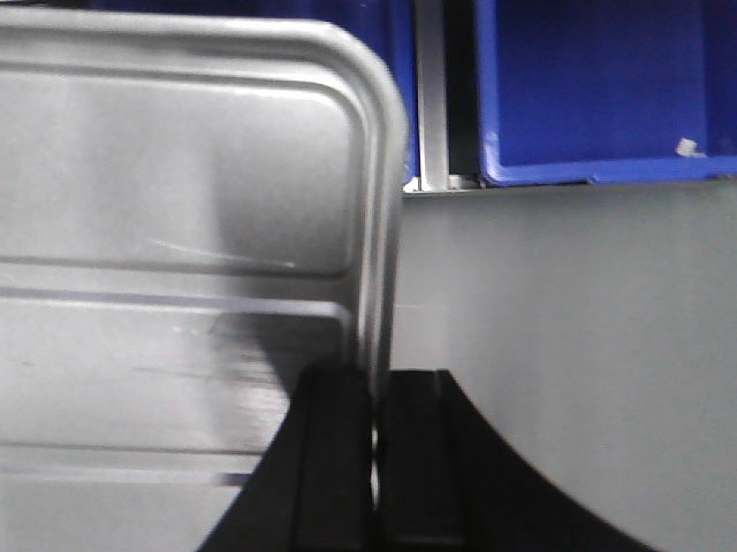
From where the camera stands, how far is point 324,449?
0.078 metres

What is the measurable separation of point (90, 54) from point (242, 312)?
5.9cm

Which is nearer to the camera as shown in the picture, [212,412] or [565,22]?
[212,412]

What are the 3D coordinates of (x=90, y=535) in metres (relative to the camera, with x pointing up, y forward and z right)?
(-0.078, 0.161, -0.078)

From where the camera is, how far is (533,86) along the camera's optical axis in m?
0.774

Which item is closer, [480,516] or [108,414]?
[480,516]

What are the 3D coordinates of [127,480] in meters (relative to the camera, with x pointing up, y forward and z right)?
(-0.057, 0.147, -0.061)

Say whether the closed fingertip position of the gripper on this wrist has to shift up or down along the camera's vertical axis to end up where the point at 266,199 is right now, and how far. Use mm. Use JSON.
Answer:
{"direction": "up", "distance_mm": 42}

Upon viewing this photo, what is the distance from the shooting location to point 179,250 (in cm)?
11.9

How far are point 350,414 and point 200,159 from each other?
0.060 m

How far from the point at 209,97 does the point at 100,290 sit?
0.050 meters

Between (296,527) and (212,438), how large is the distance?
8.3 centimetres

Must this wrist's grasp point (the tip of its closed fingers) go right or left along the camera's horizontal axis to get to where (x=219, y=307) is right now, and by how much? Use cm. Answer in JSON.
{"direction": "left", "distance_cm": 3.3}

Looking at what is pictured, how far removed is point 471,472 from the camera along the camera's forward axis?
7.8 cm

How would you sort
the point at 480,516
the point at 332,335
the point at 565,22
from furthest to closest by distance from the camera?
the point at 565,22 → the point at 332,335 → the point at 480,516

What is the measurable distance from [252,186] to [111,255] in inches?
1.33

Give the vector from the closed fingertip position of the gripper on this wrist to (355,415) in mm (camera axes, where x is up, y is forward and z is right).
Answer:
(6, -35, -2)

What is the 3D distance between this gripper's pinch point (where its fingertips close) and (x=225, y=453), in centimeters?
4.3

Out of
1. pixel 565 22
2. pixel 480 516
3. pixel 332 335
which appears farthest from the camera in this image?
pixel 565 22

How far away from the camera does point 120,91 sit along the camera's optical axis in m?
0.111

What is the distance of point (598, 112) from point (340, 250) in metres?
0.757

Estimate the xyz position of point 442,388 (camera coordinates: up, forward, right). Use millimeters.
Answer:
(-22, 97, 13)

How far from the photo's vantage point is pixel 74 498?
15.9 cm

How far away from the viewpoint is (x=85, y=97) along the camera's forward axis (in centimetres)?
11.1

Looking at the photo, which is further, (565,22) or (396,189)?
(565,22)

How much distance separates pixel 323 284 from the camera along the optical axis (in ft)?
0.405

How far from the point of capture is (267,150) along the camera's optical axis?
0.376 feet
